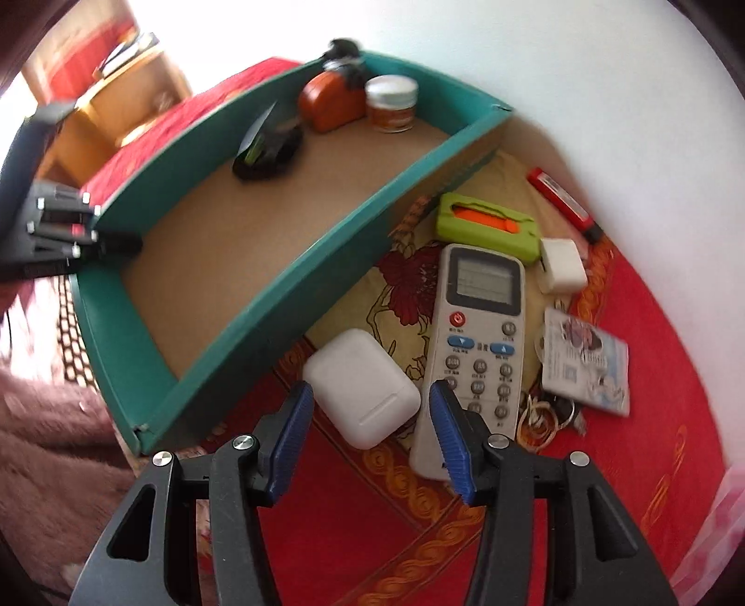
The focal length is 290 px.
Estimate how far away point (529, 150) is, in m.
0.186
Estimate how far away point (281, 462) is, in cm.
7.0
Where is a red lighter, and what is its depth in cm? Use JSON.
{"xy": [564, 205], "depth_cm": 17.5}
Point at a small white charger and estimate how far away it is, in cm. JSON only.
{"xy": [561, 266], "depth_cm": 15.0}
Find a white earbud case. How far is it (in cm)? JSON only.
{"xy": [363, 387], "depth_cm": 11.8}
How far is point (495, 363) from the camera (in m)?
0.134
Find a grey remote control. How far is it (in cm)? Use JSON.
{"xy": [480, 336], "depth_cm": 13.8}
